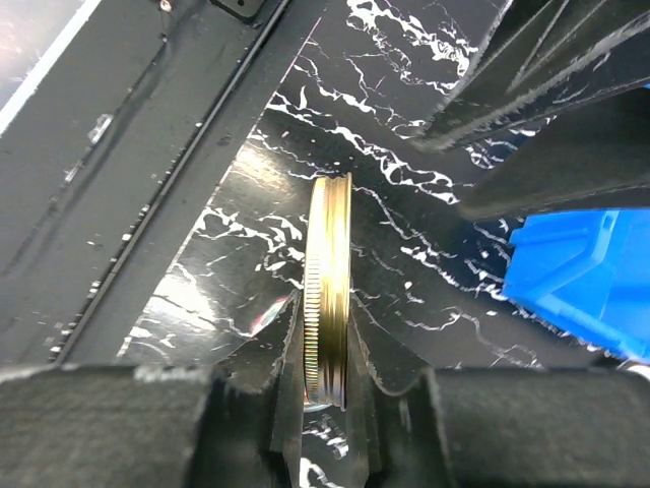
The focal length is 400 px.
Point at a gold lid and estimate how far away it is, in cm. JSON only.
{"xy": [326, 307], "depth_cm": 10.7}
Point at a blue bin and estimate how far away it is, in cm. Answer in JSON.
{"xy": [579, 271], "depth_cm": 30.9}
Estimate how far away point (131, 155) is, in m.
0.329
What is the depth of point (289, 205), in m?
0.360
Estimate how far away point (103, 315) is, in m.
0.318
